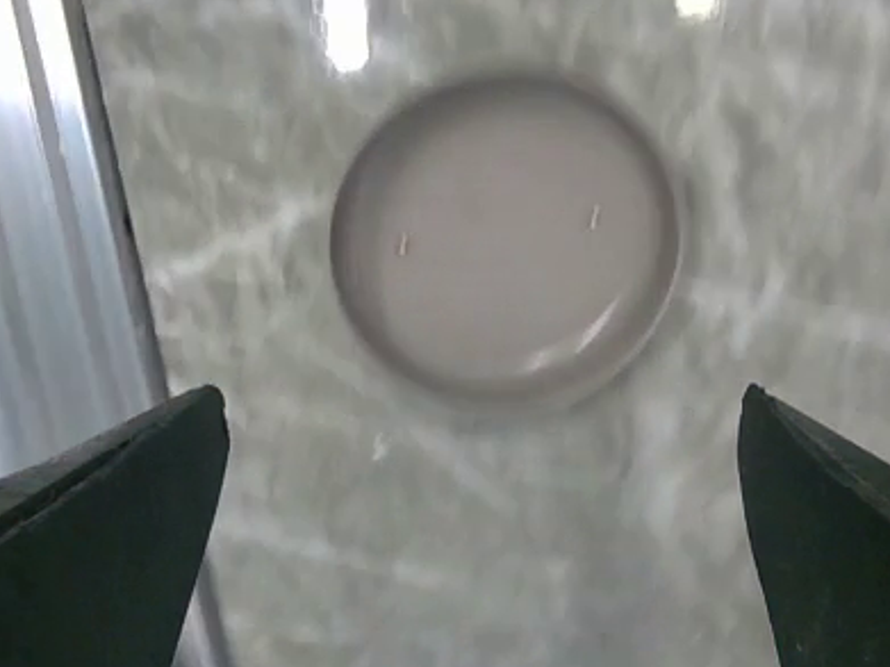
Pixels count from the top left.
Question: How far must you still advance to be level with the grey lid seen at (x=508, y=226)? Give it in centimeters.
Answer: 13.4 cm

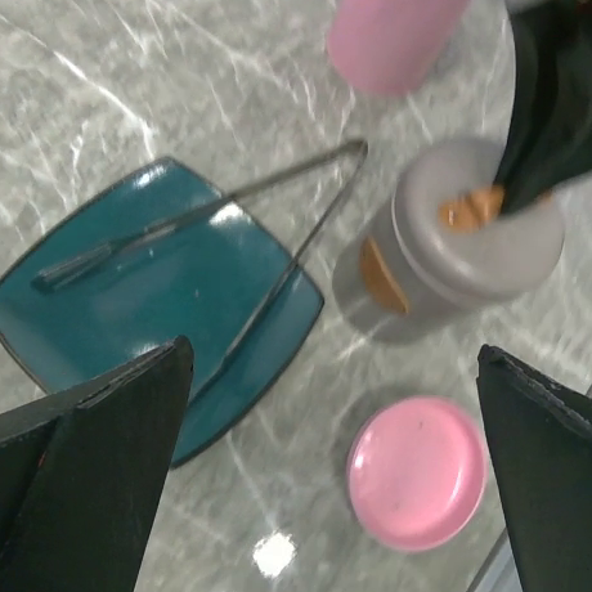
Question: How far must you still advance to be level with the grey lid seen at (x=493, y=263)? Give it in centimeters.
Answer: 10.5 cm

